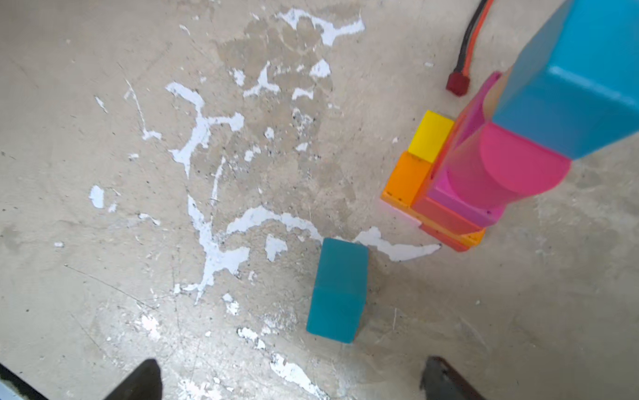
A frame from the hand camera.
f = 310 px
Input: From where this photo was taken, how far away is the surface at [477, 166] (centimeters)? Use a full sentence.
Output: From the lens, the surface at [477, 166] is about 12 centimeters away.
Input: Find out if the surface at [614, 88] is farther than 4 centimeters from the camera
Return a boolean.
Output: True
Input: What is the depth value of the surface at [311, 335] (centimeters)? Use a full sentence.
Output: From the viewpoint of this photo, the surface at [311, 335] is 20 centimeters away.
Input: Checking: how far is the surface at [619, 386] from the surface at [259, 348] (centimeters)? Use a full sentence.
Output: The surface at [619, 386] and the surface at [259, 348] are 21 centimeters apart.
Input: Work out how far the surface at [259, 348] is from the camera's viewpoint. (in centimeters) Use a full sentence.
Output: The range from the camera to the surface at [259, 348] is 20 centimeters.
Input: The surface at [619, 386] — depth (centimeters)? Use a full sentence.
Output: The surface at [619, 386] has a depth from the camera of 19 centimeters.
